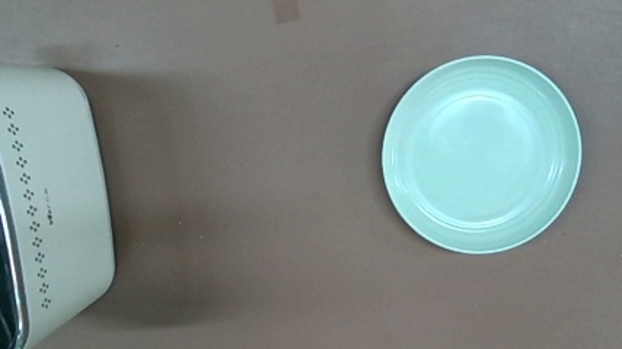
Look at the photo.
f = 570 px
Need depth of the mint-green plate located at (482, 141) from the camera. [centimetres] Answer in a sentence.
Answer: The mint-green plate located at (482, 141) appears at a camera distance of 57.6 cm.
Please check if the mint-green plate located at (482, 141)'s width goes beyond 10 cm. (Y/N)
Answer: Y
